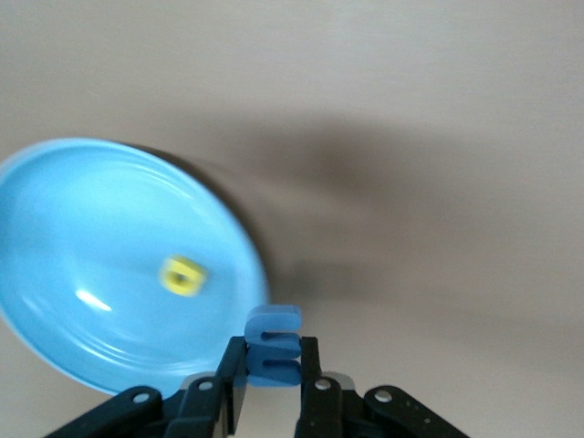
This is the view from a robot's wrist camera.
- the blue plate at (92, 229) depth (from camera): 24 cm
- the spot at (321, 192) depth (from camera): 22 cm
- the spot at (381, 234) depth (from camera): 22 cm
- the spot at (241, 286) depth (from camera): 24 cm
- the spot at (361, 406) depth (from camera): 11 cm
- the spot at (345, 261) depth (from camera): 23 cm
